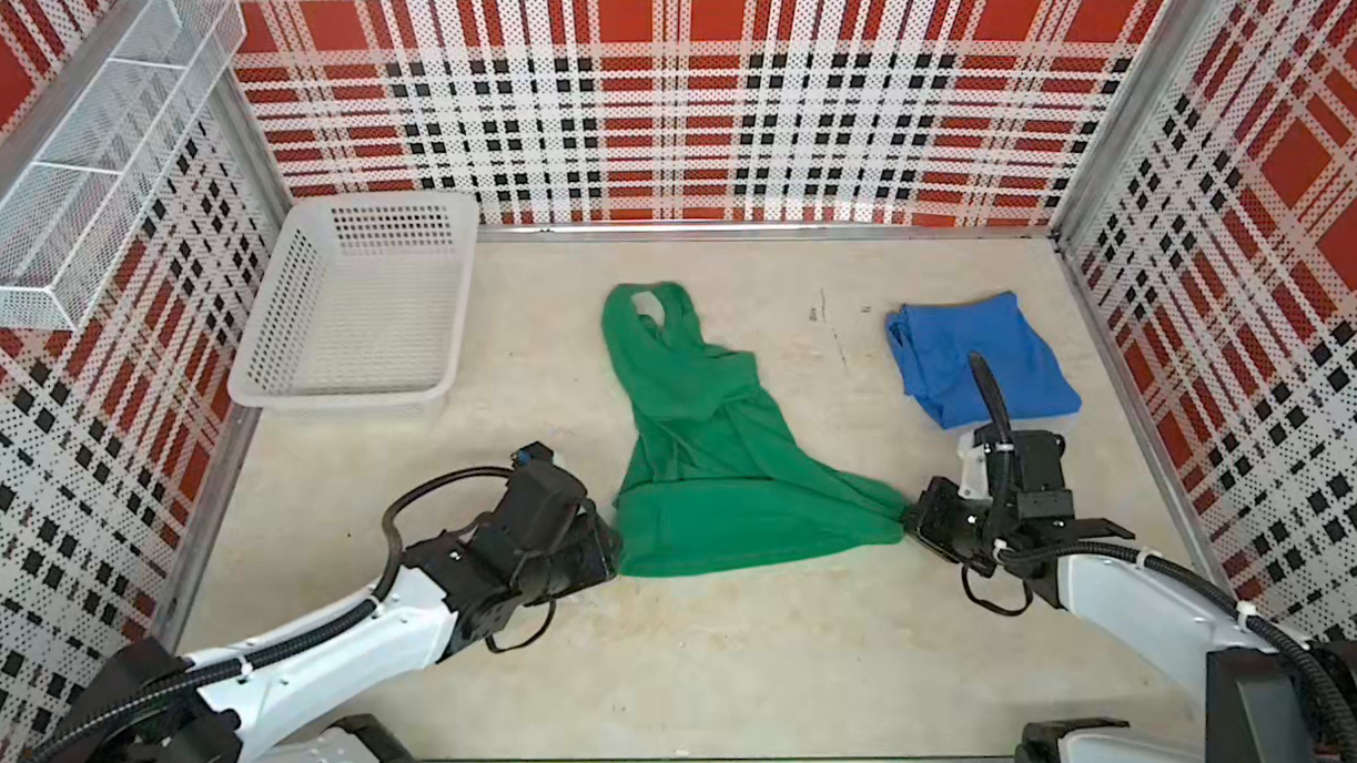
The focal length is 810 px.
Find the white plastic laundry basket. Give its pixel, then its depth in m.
(361, 302), 1.152 m
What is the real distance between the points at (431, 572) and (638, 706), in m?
0.334
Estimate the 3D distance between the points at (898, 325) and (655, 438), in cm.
36.2
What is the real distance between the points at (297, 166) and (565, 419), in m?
0.551
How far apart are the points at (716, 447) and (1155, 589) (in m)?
0.506
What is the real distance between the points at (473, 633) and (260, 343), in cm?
55.6
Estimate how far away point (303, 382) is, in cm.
105.9
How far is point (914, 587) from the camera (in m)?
0.900
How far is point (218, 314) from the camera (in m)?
1.076
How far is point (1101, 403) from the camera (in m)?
1.036
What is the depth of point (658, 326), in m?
1.115
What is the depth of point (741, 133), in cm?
116.7
